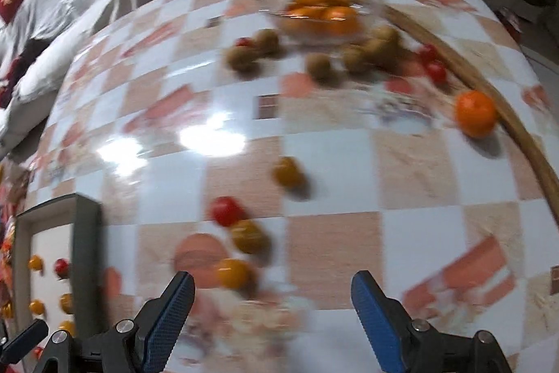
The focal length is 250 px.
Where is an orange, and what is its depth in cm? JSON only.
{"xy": [344, 22], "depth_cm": 16.0}
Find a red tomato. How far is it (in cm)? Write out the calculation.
Location: (227, 212)
Opposite edges: (218, 197), (233, 223)
Size in the image = sqrt((233 - 218)^2 + (223 - 197)^2) = 30 px
Actual size ≈ 2.1 cm
Depth = focal length * actual size / size in the image = 250 * 2.1 / 30 = 17.5 cm
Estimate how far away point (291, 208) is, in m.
0.174
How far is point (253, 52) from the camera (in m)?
0.200
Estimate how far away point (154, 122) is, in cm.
22.5
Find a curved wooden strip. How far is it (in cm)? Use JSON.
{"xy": [458, 65], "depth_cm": 15.5}
